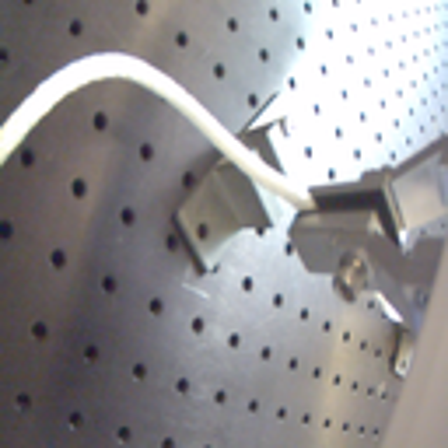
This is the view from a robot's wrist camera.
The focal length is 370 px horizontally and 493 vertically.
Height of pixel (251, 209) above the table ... 18 millimetres.
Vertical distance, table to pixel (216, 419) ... 0 millimetres.
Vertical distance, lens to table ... 161 millimetres.
